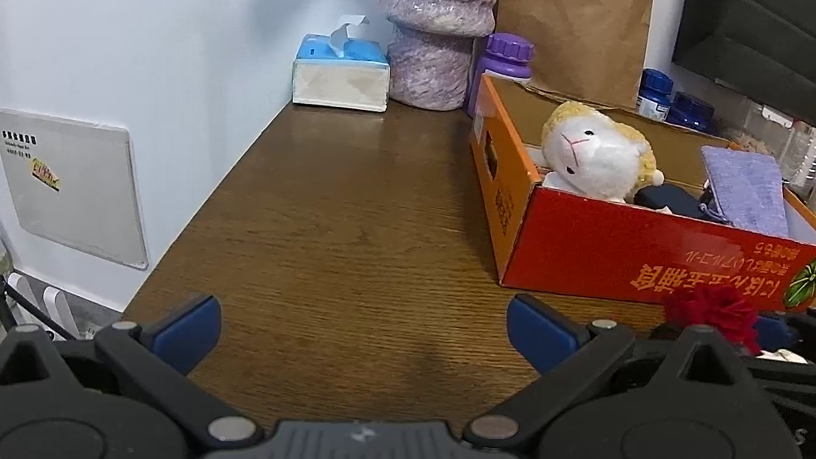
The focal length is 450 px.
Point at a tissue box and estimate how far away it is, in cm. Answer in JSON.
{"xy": [353, 80], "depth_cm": 45.8}
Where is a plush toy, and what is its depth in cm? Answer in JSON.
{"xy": [596, 157], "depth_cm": 25.1}
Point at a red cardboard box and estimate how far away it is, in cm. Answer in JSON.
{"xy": [553, 241], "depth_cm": 23.0}
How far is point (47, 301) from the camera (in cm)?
79.0
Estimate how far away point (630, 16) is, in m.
0.447
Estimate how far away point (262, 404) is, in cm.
17.0
